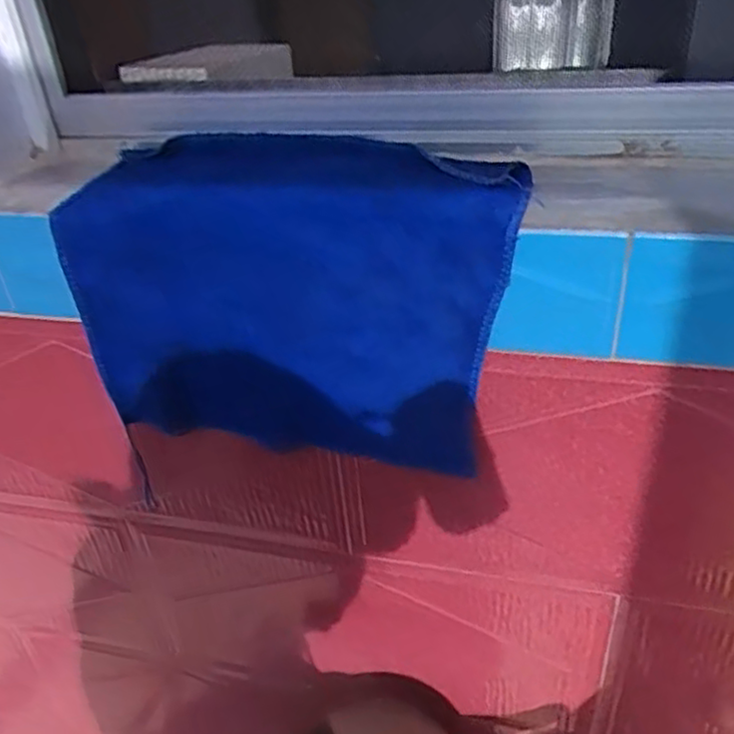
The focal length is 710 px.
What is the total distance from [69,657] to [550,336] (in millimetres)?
666

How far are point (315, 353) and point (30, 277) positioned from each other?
0.193 meters

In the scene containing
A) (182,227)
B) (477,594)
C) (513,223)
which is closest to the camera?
(513,223)

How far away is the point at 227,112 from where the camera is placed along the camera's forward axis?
48.8 cm

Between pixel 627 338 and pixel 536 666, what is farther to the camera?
pixel 536 666

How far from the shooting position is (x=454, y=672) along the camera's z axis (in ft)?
1.975

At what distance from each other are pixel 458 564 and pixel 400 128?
0.312m

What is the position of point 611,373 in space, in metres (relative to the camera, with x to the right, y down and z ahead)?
(0.139, 0.004, 0.406)

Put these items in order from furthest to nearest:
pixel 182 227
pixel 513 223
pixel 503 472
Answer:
1. pixel 503 472
2. pixel 182 227
3. pixel 513 223

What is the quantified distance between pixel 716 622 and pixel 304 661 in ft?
1.133

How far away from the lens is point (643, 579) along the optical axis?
1.594 ft

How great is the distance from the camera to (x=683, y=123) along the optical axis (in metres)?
0.429

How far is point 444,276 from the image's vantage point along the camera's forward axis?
40.0 cm

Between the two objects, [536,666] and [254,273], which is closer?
[254,273]

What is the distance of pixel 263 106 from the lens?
1.585ft

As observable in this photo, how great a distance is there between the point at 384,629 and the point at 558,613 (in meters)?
0.146

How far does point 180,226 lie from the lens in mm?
419

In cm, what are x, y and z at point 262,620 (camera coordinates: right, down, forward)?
(-9.1, 22.2, 62.2)

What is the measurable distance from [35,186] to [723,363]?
44.5 centimetres

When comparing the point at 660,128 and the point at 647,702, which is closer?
the point at 660,128

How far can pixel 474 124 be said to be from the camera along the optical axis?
45.0cm

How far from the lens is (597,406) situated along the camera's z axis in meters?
0.419

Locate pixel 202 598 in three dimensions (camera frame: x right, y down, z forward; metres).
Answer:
(-0.145, 0.205, 0.630)
